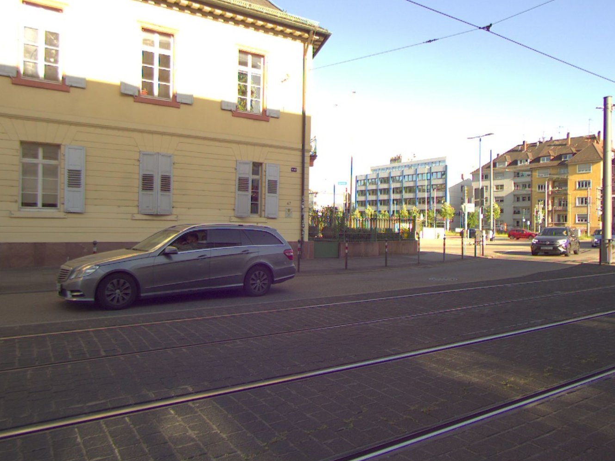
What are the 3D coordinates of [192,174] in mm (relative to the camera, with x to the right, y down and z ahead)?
(-4118, -1914, 16155)

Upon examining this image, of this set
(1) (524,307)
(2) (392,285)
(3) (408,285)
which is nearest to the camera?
(1) (524,307)

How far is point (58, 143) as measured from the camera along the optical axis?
1389 centimetres

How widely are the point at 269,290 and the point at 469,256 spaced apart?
1314 cm

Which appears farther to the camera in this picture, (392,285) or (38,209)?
(38,209)

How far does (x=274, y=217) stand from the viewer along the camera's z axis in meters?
18.0

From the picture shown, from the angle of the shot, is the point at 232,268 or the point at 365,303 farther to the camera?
the point at 232,268

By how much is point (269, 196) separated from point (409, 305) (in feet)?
34.5

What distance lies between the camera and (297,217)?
730 inches

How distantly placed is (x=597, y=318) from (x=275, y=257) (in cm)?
595

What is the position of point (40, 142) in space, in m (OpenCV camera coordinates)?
(-8.19, -2.61, 13.79)

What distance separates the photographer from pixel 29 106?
13.4m

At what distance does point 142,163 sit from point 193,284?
7818 millimetres

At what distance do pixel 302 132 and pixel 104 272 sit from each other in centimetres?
1172

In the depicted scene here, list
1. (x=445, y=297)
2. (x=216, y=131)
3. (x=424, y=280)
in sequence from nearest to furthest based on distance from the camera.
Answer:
(x=445, y=297)
(x=424, y=280)
(x=216, y=131)

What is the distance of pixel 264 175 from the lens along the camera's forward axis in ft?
57.8

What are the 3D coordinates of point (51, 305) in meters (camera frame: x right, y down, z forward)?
(-4.59, 1.29, 8.13)

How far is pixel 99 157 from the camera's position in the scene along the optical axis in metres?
14.5

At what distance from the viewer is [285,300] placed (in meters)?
8.25

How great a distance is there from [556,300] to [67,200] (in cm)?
1341

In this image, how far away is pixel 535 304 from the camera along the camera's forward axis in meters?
8.08

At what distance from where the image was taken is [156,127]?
50.4ft

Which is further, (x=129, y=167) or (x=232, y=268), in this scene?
(x=129, y=167)
